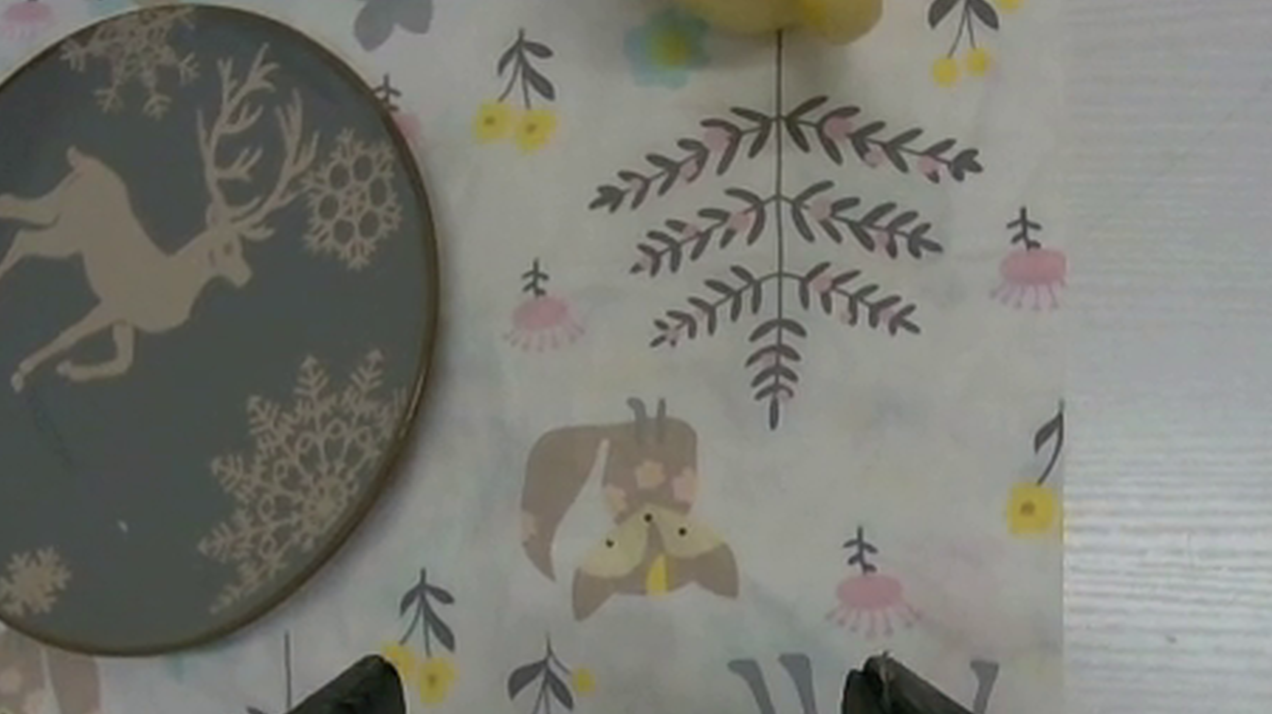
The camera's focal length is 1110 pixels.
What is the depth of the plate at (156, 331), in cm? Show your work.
True size ≈ 21.1 cm
Opposite edges: (8, 624), (301, 38)
Apparent size = √((301 - 8)² + (624 - 38)²) = 655 px
Depth = focal length · true size / apparent size = 1110 · 21.1 / 655 = 35.8 cm
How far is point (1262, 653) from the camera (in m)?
0.276
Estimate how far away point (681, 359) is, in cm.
32.3
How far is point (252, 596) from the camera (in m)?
0.339
